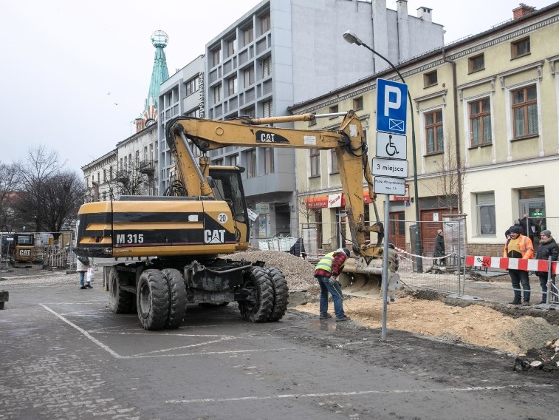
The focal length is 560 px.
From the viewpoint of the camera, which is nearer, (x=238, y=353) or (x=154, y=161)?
(x=238, y=353)

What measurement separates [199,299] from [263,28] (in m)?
30.1

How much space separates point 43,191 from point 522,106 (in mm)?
35746

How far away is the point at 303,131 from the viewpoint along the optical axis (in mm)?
12938

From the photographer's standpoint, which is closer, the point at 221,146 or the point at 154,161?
the point at 221,146

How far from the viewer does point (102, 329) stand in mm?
10579

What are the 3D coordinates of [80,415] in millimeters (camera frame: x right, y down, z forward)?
(-1838, 1896, 5257)

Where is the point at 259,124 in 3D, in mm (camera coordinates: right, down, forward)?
(-463, -1985, 13150)

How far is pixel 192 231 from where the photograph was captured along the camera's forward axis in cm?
1066

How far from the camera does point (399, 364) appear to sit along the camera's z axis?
23.6ft

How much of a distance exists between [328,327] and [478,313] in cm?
281

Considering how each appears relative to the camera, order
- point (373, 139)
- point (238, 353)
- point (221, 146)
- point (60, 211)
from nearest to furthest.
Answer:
1. point (238, 353)
2. point (221, 146)
3. point (373, 139)
4. point (60, 211)

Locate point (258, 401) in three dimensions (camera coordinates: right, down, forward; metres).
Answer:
(-0.21, 1.91, 5.63)

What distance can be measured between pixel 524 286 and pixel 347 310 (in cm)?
367

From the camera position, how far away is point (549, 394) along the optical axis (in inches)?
228

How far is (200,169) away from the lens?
1165 centimetres

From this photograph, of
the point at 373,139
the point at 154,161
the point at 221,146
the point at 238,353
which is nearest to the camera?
the point at 238,353

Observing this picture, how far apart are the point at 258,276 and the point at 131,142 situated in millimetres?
56527

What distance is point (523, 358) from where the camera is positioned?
7.01 metres

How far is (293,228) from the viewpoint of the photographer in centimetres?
3577

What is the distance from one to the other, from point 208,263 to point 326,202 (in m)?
20.9

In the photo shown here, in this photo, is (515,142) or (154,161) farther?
(154,161)

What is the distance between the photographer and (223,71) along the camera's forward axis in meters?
42.4
